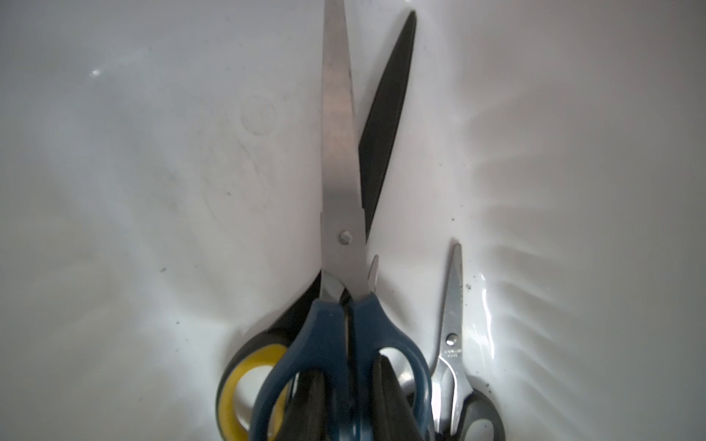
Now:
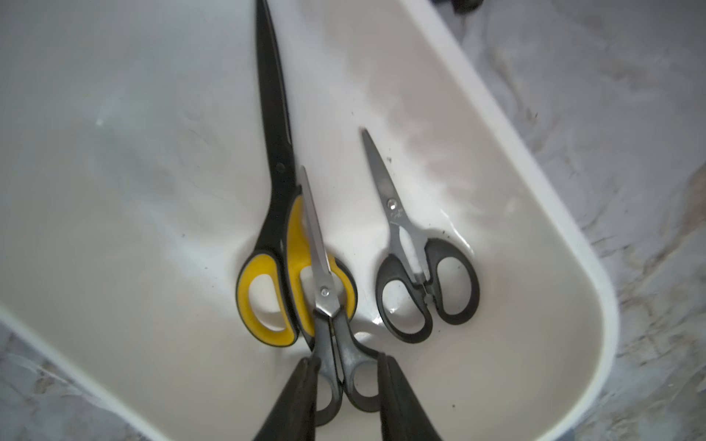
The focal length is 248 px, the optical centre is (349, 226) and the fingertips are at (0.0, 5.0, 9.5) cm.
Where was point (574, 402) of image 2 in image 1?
out of view
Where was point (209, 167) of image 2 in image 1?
[244, 198]
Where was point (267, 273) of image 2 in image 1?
[272, 365]
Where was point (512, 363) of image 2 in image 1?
out of view
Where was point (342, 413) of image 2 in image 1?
out of view
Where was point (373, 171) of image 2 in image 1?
[444, 293]
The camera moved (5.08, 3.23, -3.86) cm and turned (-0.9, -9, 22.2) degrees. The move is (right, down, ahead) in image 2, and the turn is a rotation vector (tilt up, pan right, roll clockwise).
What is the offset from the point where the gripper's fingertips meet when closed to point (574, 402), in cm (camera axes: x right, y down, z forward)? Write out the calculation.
In image 1: out of view, so can't triangulate
Depth by eye ≈ 9.2 cm
Right of the camera ≈ 8.4 cm
Down from the camera ≈ 6.2 cm
From the fingertips = (right, down, depth) - fingertips = (8.4, 6.2, 9.2) - (0.0, 5.0, 9.5) = (8.4, 1.2, -0.3) cm
Between the fingers? no
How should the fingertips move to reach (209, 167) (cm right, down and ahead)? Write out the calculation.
In image 1: (244, 198)
Lens distortion: small
Corrected for the turn = (244, 198) rotated by (0.9, 9, -22.2) degrees = (283, 228)
Parallax in x = 283 - 209 = 74 px
Pixels from centre = 283 - 349 = -66 px
Depth = (focal length × move right - pixels from centre × move ahead) / parallax = (248 × 5.08 - (-66) × (-3.86)) / 74 = (1259.84 - 254.76) / 74 = 1005.08 / 74 = 13.6 cm
Right of the camera ≈ -7.7 cm
Down from the camera ≈ -3.0 cm
From the fingertips = (right, down, depth) - fingertips = (-7.7, -3.0, 13.6) - (0.0, 5.0, 9.5) = (-7.7, -8.0, 4.1) cm
Between the fingers? no
